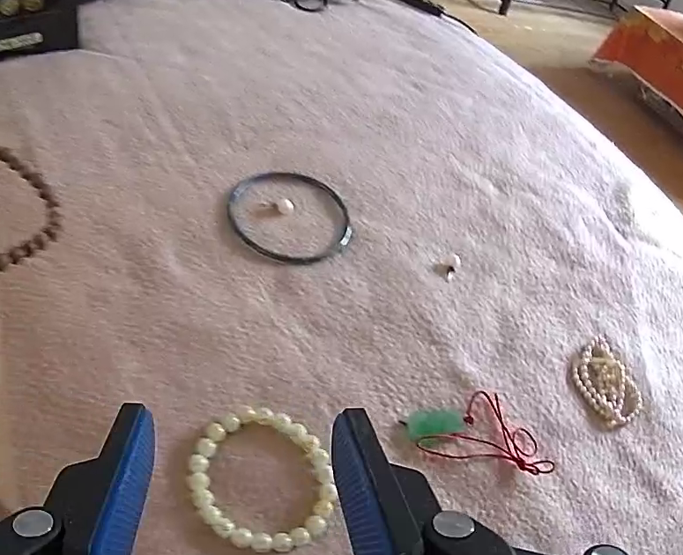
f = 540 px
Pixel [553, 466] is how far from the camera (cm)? 25.0 cm
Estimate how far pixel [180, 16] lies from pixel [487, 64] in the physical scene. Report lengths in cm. 32.1 cm
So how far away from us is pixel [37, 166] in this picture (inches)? 11.3 in
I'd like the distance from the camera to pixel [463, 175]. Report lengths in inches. 15.2 in
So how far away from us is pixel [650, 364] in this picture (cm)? 31.7 cm
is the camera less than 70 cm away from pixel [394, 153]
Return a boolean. True
